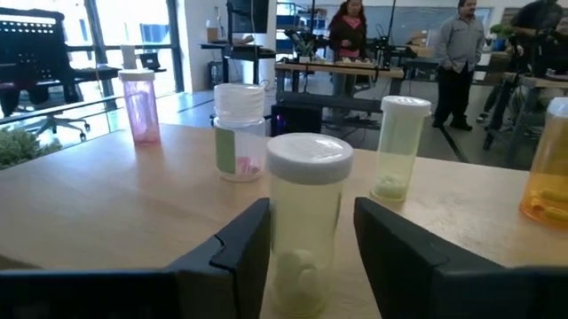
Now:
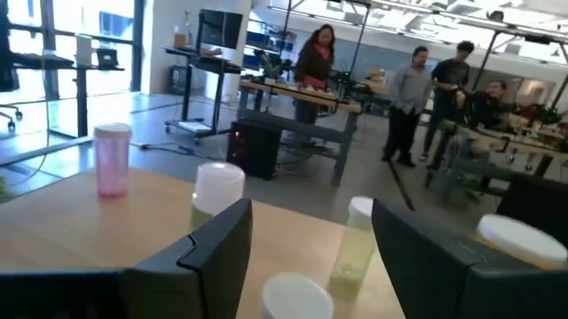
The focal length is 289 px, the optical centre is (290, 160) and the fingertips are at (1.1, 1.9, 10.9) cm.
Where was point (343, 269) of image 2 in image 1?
[384, 180]
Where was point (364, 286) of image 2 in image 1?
[409, 198]
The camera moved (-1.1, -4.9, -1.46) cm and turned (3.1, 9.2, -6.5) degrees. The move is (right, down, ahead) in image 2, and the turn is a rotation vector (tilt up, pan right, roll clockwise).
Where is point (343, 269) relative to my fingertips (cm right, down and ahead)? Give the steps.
Match in image 1: (384, 180)
Lens distortion: small
Without the rotation = (384, 180) rotated by (-3.1, -9.2, 6.5) degrees = (332, 202)
Shift in y = 202 - 269 = -67 px
Pixels from centre = 202 - 160 = 42 px
Depth = (focal length * move down - pixels from centre * move ahead) / shift = (289 * (-4.9) - 42 * (-1.46)) / (-67) = (-1416.1 - (-61.32)) / (-67) = -1354.78 / (-67) = 20.2 cm
Right of the camera ~ 3.8 cm
Down from the camera ~ 7.8 cm
From the fingertips = (right, down, depth) - fingertips = (3.8, 7.8, 20.2) - (1.1, 1.9, 10.9) = (2.7, 5.9, 9.3) cm
Between the fingers? no
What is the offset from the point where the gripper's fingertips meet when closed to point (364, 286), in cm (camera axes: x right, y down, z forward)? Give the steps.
Match in image 1: (409, 198)
Lens distortion: small
Without the rotation = (409, 198) rotated by (-3.1, -9.2, 6.5) degrees = (353, 222)
Shift in y = 222 - 286 = -64 px
Pixels from centre = 222 - 160 = 62 px
Depth = (focal length * move down - pixels from centre * move ahead) / shift = (289 * (-4.9) - 62 * (-1.46)) / (-64) = (-1416.1 - (-90.52)) / (-64) = -1325.58 / (-64) = 20.7 cm
Right of the camera ~ 5.4 cm
Down from the camera ~ 9.2 cm
From the fingertips = (right, down, depth) - fingertips = (5.4, 9.2, 20.7) - (1.1, 1.9, 10.9) = (4.3, 7.3, 9.8) cm
Between the fingers? no
